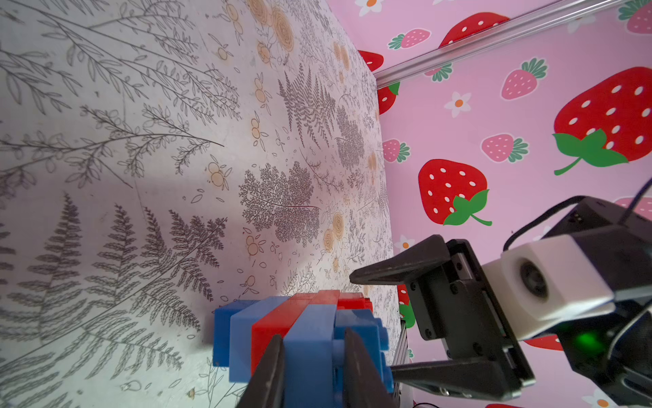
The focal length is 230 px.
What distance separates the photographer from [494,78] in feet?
1.919

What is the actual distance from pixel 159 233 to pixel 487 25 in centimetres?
79.3

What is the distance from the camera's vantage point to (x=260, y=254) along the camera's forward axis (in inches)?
7.81

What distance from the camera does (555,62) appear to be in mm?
531

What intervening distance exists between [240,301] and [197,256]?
0.150 feet

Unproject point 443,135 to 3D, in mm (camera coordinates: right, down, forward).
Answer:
(358, -202, 645)

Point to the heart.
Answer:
[299,318]

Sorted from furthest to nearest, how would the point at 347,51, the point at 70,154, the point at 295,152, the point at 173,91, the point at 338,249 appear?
the point at 347,51 → the point at 338,249 → the point at 295,152 → the point at 173,91 → the point at 70,154

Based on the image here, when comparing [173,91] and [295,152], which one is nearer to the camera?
[173,91]

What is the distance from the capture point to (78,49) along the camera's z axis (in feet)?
0.349

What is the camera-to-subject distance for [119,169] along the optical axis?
0.382ft

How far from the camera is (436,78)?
644 mm

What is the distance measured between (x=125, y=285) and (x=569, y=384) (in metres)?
0.900

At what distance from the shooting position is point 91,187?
0.349 feet

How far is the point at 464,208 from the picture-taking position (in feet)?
2.078

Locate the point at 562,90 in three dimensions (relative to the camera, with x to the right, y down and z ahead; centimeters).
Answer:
(56.9, -26.5, 52.8)

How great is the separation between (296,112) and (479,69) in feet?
2.000

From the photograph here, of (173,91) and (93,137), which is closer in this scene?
(93,137)
